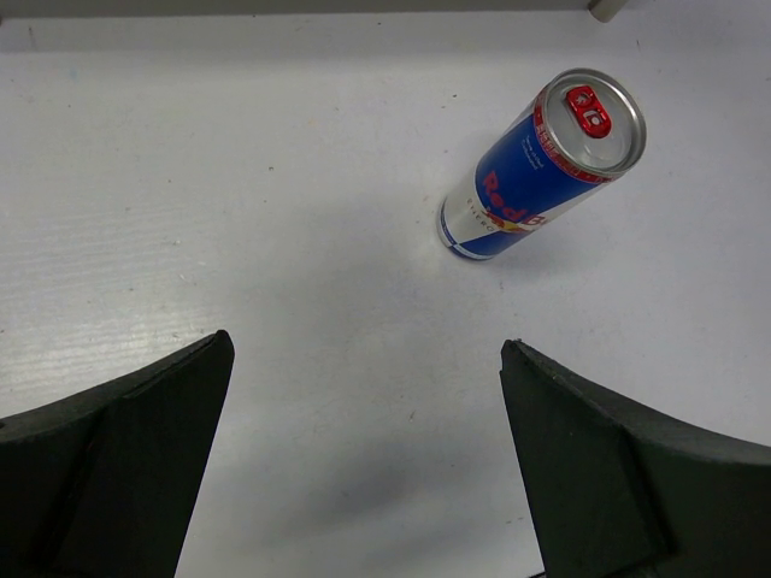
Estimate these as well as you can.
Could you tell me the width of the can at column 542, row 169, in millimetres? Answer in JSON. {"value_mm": 47}
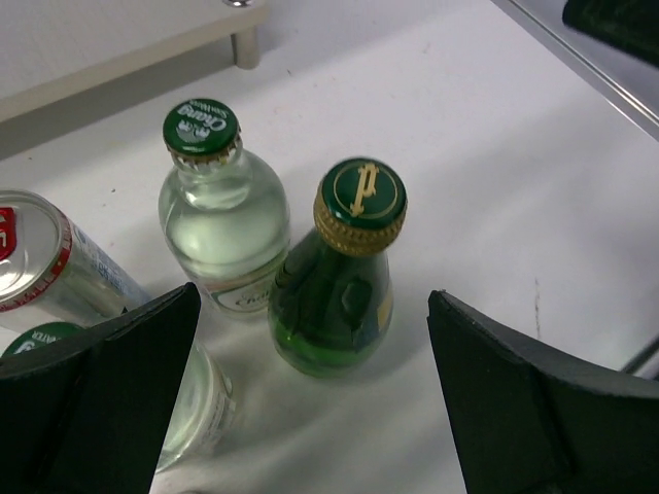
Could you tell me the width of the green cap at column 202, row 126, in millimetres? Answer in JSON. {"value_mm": 27}
